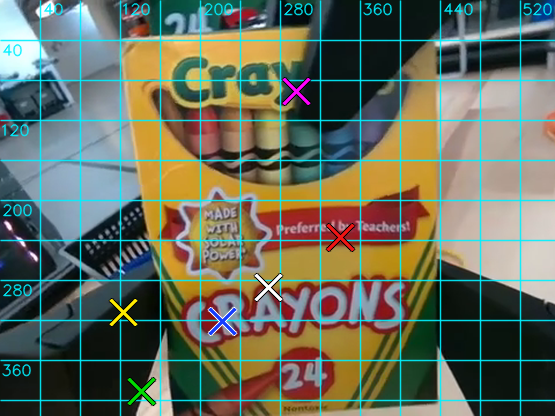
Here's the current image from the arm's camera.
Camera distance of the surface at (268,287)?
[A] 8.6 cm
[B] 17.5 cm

A

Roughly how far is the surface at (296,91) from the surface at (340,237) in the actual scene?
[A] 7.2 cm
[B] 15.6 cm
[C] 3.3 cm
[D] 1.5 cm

C

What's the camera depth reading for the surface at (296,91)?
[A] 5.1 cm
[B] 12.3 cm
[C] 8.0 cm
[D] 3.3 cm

C

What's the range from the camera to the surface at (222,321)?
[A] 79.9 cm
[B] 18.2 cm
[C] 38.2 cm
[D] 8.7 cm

D

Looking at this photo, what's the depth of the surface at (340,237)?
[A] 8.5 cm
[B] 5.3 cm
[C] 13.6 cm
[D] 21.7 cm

A

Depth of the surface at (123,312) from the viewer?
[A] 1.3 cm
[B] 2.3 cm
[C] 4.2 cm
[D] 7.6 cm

D

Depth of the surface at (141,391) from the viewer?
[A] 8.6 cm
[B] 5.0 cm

A

